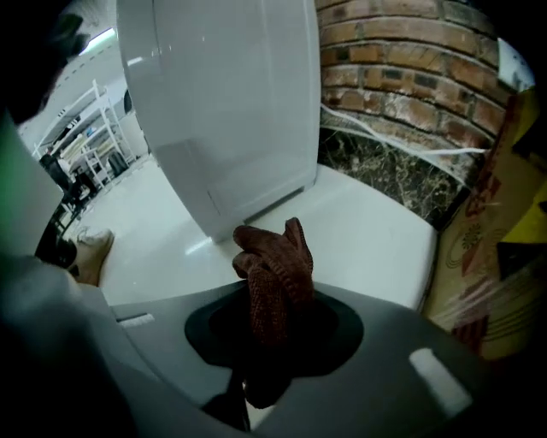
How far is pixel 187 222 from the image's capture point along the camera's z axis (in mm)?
277

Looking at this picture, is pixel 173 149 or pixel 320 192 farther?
pixel 320 192

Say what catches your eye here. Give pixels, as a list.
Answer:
- crumpled brown knitted cloth (273, 270)
- white water dispenser (230, 103)

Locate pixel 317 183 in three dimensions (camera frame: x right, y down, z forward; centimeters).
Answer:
(11.4, -8.7, 33.1)

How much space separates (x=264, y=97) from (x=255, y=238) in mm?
182

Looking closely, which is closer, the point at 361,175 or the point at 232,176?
the point at 232,176

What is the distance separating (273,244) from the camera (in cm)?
9.1

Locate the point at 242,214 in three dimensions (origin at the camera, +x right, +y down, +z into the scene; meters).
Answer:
(-0.061, -0.003, 0.233)

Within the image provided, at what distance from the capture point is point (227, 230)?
231mm

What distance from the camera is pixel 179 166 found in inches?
5.18

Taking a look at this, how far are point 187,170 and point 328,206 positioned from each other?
10.50 inches

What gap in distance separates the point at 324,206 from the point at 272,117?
0.200m

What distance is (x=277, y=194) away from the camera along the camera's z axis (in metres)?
0.261

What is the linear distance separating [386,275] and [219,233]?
0.289 metres

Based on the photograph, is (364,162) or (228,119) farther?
(364,162)

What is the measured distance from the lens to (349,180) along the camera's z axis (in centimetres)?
32.7

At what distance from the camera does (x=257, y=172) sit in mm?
207

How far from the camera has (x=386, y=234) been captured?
199mm
